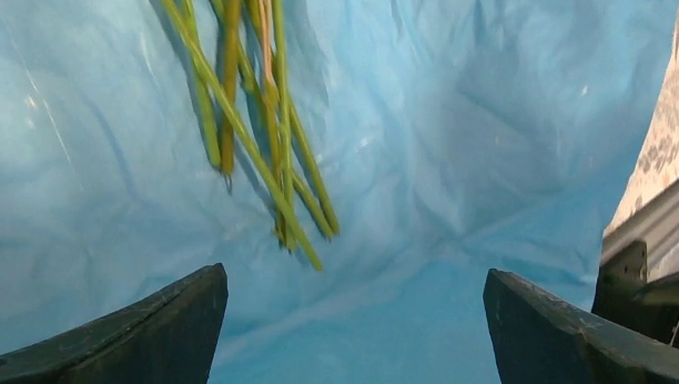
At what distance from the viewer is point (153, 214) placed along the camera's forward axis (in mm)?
213

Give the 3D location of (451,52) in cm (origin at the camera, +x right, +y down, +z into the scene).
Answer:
(7.3, -9.0, 31.1)

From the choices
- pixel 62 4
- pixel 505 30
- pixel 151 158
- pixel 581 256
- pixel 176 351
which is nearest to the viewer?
pixel 176 351

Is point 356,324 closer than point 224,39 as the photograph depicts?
No

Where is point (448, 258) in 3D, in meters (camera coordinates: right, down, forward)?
(0.073, 0.044, 0.311)

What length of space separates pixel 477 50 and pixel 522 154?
75 mm

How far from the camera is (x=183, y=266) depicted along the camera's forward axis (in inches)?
8.75

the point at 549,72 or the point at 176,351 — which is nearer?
the point at 176,351

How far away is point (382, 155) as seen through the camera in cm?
28.6

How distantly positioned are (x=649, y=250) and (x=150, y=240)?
0.537m

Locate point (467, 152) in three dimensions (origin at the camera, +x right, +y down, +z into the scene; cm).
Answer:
(8.6, -2.6, 31.9)

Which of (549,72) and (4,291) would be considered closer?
(4,291)

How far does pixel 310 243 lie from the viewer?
261 millimetres

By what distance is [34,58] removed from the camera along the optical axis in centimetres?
18.5

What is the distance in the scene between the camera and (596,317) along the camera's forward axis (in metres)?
0.098

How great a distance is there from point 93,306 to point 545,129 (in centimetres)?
28.1

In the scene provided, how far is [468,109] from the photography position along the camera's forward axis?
32.0 centimetres

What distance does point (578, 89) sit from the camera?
320mm

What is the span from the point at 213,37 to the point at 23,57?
71 mm

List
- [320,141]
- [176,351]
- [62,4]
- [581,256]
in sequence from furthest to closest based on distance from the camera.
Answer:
[581,256] > [320,141] > [62,4] > [176,351]

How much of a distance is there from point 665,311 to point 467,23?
296mm

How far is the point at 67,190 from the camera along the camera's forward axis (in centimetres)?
19.3

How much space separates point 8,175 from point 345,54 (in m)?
0.165
